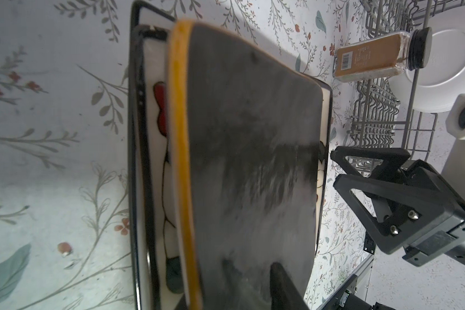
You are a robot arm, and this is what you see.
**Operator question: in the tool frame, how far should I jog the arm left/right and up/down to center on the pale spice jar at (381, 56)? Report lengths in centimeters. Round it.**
Go 19 cm right and 10 cm up.

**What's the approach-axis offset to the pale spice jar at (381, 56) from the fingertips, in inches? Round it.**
About 9 in along the axis.

